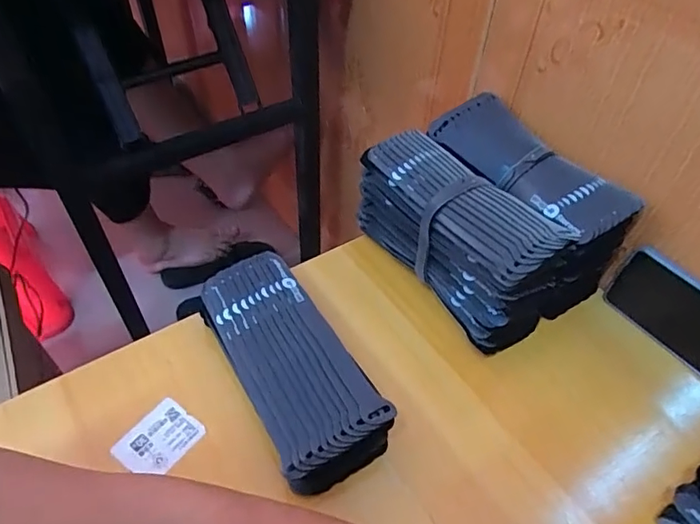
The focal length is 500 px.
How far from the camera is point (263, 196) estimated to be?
52.13 inches

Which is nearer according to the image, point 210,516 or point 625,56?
point 210,516

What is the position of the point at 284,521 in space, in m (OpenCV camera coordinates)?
(-0.036, 0.142, 0.273)

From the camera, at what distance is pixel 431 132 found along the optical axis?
20.76 inches

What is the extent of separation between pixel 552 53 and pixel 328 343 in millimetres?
346

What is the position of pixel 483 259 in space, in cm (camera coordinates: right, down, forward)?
(11.2, -0.2, 41.7)

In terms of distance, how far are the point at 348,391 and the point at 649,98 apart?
353 mm

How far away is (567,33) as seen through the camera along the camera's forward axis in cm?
45.9

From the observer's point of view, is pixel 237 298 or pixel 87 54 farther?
pixel 87 54

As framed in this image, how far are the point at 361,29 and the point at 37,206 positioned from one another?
2.960 ft

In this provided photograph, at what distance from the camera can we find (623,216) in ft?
1.42

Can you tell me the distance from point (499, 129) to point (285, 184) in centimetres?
80.4

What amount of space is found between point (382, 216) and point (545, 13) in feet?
0.81

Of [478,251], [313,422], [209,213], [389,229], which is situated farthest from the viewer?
[209,213]

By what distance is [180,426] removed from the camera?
41.3 centimetres

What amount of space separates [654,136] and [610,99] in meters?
0.05

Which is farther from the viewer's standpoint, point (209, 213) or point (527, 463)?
point (209, 213)

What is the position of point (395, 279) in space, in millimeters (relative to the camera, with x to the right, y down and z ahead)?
(50, 19, 543)

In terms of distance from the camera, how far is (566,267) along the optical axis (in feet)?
1.43

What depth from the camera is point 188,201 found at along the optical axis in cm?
144.6

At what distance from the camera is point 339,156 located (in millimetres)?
1034

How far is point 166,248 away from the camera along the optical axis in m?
1.19

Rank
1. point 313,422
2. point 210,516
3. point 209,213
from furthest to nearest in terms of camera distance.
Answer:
point 209,213
point 313,422
point 210,516
